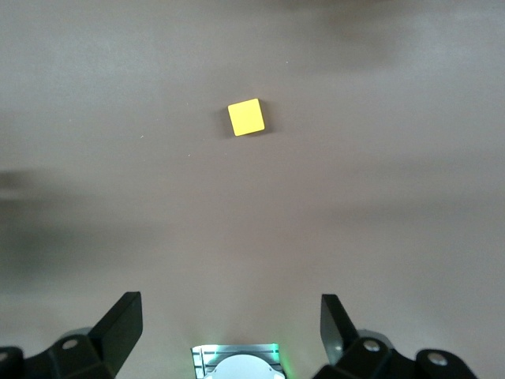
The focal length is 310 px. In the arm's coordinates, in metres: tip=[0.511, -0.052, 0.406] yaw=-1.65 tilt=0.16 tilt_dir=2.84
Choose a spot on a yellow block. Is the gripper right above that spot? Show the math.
Yellow block: pixel (246, 116)
Spot straight below the gripper: (253, 163)
Gap right in the picture ≈ -0.009 m
Gap up in the picture ≈ 0.085 m
Picture right, in the arm's axes = (cos(yaw), sin(yaw)) = (cos(-1.65), sin(-1.65)) = (-0.079, -0.997)
Picture up, in the arm's axes = (-sin(yaw), cos(yaw)) = (0.997, -0.079)
Move = gap right × picture right + gap up × picture up = -0.009 × (-0.079, -0.997) + 0.085 × (0.997, -0.079) = (0.085, 0.002) m
Target = tip + move = (0.511, -0.052) + (0.085, 0.002) = (0.596, -0.050) m
Length of the move = √(0.085² + 0.002²) = 0.085 m
Lined up (within 0.02 m)? 0.085 ≥ 0.02, so no
